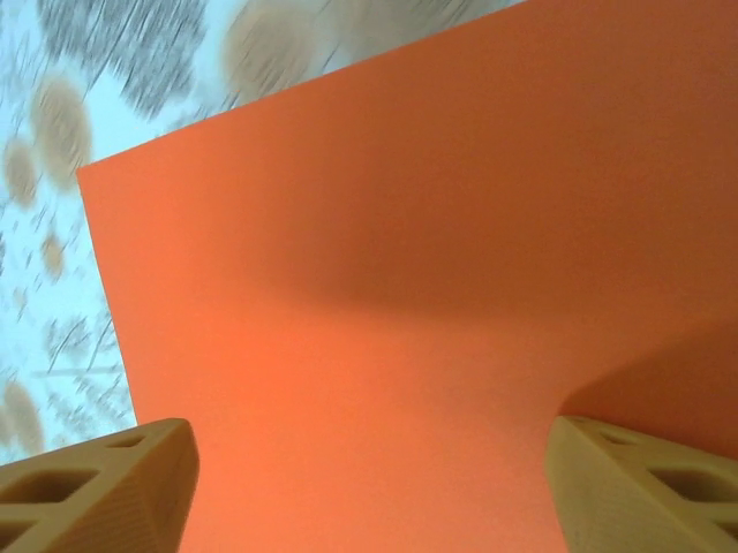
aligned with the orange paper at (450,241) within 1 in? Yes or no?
No.
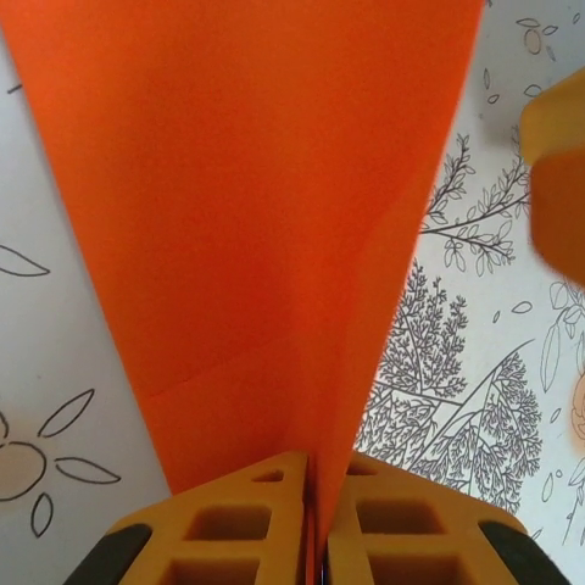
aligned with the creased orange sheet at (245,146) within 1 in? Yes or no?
No.
